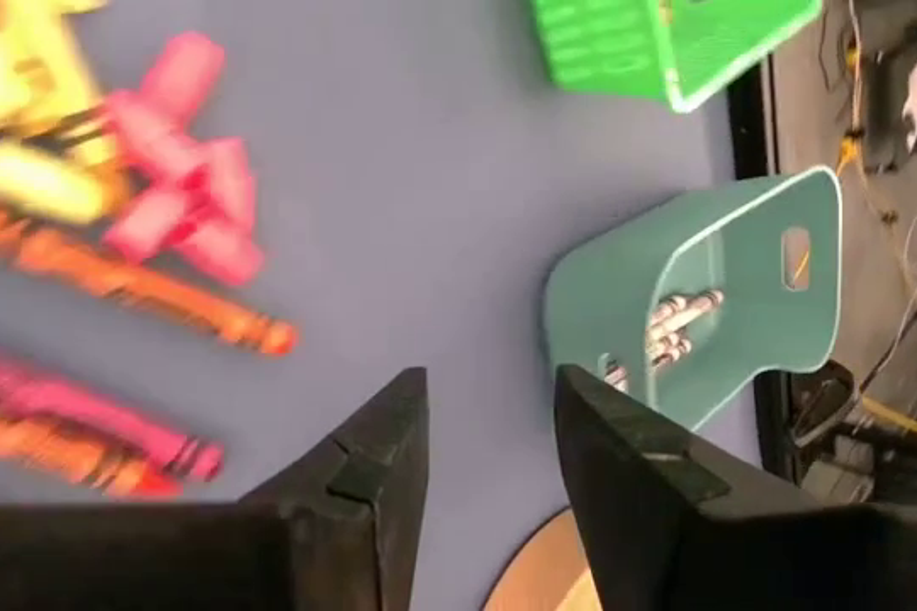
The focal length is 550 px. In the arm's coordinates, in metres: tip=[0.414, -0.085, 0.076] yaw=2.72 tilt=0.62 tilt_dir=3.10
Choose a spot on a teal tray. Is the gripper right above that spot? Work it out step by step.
Teal tray: at (714, 296)
Where the gripper would land: (328, 329)
Offset right in the image ≈ 0.221 m
Offset up in the image ≈ -0.005 m (measured in the arm's xy plane; from this camera angle, the point appears above the landing spot)
Image right, in the arm's axes = (cos(yaw), sin(yaw)) = (cos(2.72), sin(2.72)) = (-0.912, 0.409)
Image up, in the arm's axes = (-sin(yaw), cos(yaw)) = (-0.409, -0.912)
Move = offset right × image right + offset up × image up = 0.221 × (-0.912, 0.409) + (-0.005) × (-0.409, -0.912) = (-0.200, 0.095) m
Target = tip + move = (0.414, -0.085) + (-0.200, 0.095) = (0.214, 0.010) m
Length of the move = √((-0.200)² + 0.095²) = 0.221 m
Lined up (within 0.02 m)? 0.221 ≥ 0.02, so no
